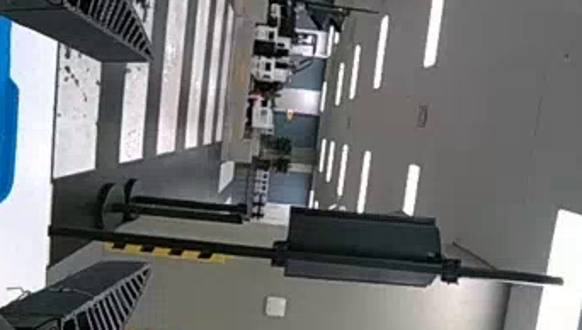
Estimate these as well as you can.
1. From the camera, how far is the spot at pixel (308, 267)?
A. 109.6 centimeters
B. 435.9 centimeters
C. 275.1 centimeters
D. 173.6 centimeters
D. 173.6 centimeters
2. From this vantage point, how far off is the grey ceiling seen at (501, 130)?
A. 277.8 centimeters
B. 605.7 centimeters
A. 277.8 centimeters
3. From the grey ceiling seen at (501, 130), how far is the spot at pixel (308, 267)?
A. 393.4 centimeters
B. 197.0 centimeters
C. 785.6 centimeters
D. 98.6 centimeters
B. 197.0 centimeters
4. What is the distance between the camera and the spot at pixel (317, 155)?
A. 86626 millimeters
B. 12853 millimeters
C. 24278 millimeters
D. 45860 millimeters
B. 12853 millimeters
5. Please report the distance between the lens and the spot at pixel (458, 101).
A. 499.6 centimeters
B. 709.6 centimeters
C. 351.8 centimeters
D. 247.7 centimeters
C. 351.8 centimeters
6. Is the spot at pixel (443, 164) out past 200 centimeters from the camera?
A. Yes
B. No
A. Yes
